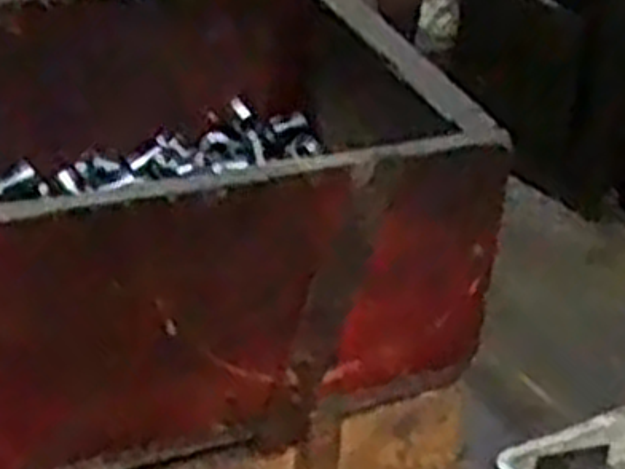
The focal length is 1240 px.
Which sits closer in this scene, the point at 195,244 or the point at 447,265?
the point at 195,244

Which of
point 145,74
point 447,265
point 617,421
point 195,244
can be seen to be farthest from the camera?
point 617,421

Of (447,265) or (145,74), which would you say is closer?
(447,265)

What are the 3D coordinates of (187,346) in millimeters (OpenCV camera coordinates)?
(-59, 53, 593)

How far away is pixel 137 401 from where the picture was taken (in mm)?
599

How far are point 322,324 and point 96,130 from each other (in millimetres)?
230

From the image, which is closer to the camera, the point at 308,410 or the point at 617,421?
the point at 308,410

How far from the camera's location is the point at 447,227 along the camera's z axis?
24.58 inches

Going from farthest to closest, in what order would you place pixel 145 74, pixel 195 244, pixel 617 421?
1. pixel 617 421
2. pixel 145 74
3. pixel 195 244

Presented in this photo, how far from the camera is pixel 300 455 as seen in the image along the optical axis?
2.175ft

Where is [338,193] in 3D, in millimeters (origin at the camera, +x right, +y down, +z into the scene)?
(12, -19, 579)

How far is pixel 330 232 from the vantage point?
1.948 ft

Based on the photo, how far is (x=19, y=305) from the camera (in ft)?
1.762

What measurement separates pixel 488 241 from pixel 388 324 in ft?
0.221

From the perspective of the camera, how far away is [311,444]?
2.153ft

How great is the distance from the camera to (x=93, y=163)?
30.00 inches

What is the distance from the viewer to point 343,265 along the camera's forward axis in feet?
1.999

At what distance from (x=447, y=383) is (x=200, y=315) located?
0.553 ft

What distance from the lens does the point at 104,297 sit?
557mm

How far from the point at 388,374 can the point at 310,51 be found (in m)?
0.225

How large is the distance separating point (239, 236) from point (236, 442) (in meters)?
0.128

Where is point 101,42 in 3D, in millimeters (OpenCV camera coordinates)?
(-123, -112, 743)

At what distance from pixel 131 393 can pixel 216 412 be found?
0.052 meters
